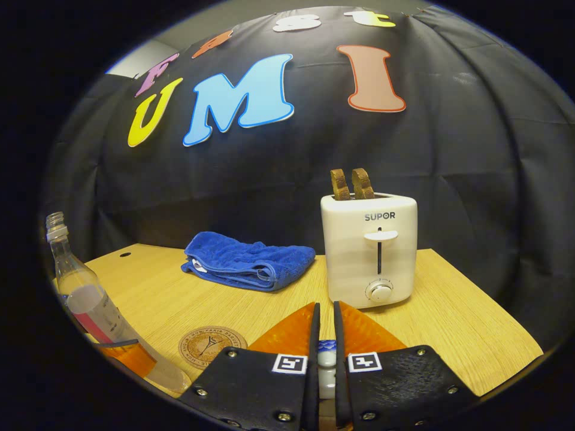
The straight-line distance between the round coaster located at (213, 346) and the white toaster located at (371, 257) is 21.5 cm.
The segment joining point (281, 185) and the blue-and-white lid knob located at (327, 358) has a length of 41.3 cm.
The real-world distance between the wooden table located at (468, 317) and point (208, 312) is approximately 35.5 cm.
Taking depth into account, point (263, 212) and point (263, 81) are 41.5 cm apart.
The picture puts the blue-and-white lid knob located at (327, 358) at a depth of 6.7 cm.
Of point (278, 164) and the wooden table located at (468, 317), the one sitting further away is point (278, 164).
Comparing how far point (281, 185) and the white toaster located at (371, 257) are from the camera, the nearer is the white toaster located at (371, 257).
